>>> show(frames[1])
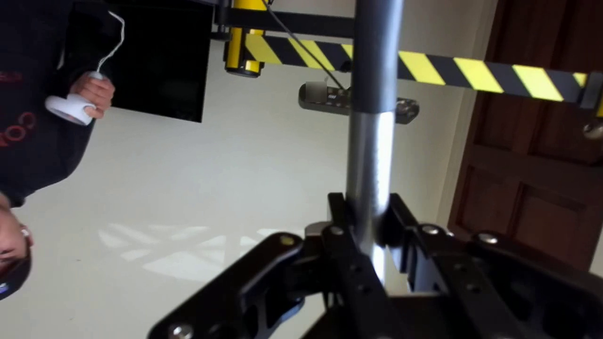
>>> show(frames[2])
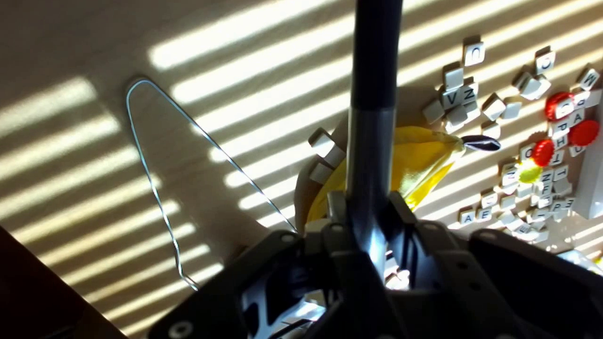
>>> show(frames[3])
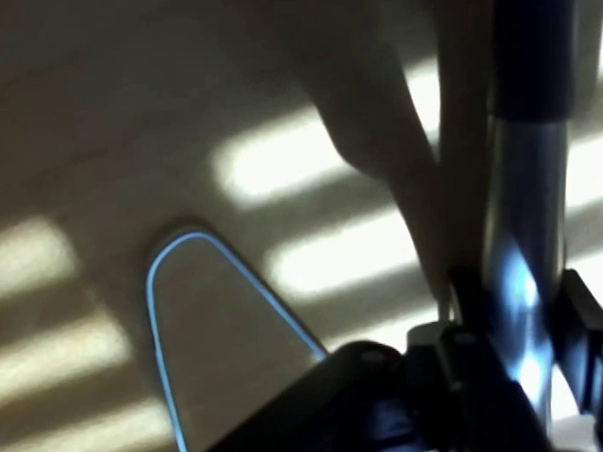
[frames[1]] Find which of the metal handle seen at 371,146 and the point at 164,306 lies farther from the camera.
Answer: The point at 164,306 sits farther back.
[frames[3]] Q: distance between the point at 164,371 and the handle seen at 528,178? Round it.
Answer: My estimate is 12 centimeters.
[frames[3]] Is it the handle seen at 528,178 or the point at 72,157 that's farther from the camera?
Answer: I think the point at 72,157.
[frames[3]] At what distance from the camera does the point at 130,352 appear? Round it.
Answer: It's roughly 20 centimeters from the lens.
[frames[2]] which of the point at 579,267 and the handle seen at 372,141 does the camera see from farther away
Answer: I'd go with the handle seen at 372,141.
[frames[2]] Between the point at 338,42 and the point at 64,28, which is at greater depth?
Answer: The more distant is the point at 338,42.
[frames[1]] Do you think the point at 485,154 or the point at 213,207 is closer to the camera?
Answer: The point at 485,154, I think.
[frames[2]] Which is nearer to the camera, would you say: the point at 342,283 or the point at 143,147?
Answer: It's the point at 342,283.
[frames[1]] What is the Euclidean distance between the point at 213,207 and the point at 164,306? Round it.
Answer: I get 73 centimeters.
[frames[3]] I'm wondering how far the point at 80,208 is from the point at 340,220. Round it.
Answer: Best guess: 7 centimeters.
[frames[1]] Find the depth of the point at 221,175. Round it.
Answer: About 194 centimeters.
